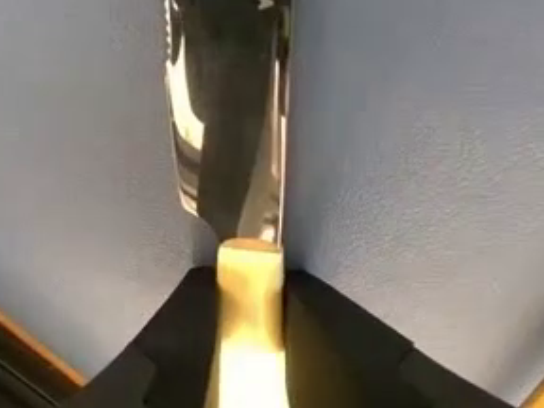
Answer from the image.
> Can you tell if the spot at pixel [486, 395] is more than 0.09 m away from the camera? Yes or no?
No.
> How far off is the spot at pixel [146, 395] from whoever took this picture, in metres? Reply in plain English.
In this image, the depth of the spot at pixel [146, 395] is roughly 0.06 m.
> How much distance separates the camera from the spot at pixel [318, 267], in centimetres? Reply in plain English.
The spot at pixel [318, 267] appears at a camera distance of 9 cm.
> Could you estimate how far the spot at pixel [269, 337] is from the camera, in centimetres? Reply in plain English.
The spot at pixel [269, 337] is at a depth of 10 cm.
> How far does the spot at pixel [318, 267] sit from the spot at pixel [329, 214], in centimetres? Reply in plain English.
The distance of the spot at pixel [329, 214] from the spot at pixel [318, 267] is about 1 cm.
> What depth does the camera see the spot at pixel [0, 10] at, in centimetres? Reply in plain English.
The spot at pixel [0, 10] is at a depth of 7 cm.
